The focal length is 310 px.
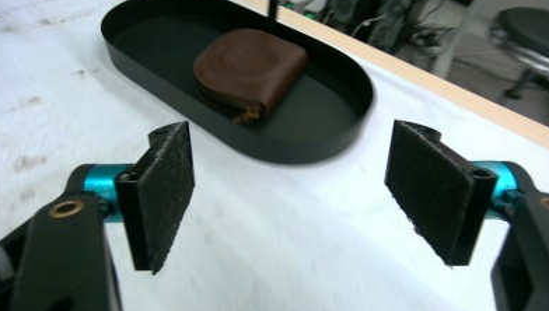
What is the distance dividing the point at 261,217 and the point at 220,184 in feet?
0.13

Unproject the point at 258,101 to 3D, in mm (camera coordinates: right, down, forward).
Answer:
(-14, -45, 255)

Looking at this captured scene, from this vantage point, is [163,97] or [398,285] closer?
[398,285]

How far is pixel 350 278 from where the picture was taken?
187 mm

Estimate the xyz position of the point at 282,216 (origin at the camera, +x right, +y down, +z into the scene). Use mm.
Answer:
(5, 42, 211)

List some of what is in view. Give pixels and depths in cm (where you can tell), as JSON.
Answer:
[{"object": "tray", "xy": [320, 140]}, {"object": "brown pouch", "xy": [249, 73], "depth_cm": 27.2}]

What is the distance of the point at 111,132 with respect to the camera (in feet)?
0.81

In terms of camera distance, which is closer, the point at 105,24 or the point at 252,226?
the point at 252,226

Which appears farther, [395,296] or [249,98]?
[249,98]

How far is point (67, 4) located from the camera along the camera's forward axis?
38.2 cm

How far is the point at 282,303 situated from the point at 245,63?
0.20 meters

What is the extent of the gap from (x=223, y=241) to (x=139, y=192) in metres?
0.13

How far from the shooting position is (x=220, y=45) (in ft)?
0.97

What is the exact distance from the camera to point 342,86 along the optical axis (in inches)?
12.47

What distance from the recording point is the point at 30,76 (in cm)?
28.2

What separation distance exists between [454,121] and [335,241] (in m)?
0.19

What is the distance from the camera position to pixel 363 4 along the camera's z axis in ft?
4.76

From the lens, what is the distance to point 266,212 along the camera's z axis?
21.2 cm
